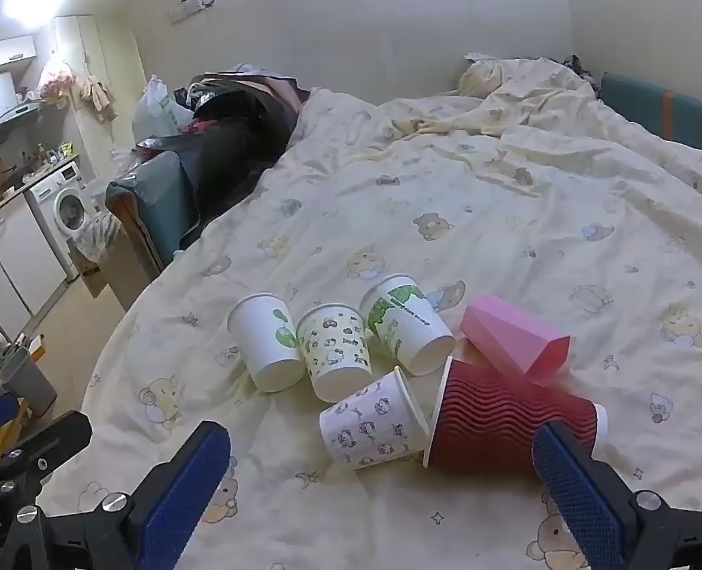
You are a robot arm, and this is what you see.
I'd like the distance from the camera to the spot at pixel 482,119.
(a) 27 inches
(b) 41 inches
(b) 41 inches
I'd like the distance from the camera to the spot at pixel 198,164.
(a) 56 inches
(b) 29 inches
(b) 29 inches
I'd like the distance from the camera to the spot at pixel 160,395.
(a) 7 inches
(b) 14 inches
(b) 14 inches
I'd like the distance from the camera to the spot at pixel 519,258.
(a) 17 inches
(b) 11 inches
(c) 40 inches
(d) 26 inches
(a) 17 inches
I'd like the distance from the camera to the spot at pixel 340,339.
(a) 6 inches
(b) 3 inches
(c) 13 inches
(c) 13 inches
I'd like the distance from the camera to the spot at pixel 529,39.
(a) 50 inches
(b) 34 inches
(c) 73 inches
(a) 50 inches
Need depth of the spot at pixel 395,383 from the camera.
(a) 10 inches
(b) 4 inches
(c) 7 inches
(a) 10 inches
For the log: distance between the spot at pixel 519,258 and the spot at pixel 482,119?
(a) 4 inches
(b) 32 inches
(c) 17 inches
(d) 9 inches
(b) 32 inches
